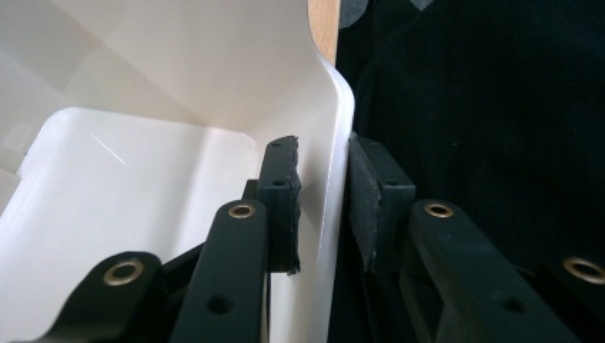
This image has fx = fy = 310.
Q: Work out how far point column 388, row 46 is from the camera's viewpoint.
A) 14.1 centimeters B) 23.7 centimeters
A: B
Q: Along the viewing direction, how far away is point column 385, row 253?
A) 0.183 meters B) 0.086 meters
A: B
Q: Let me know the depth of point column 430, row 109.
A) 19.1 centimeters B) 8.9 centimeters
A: A
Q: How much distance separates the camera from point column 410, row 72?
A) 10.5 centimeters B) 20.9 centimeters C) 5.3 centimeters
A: B
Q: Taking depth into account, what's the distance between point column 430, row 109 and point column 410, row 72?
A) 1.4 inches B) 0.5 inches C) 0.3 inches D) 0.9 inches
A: A
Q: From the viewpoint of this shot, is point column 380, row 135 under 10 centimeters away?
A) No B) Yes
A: A
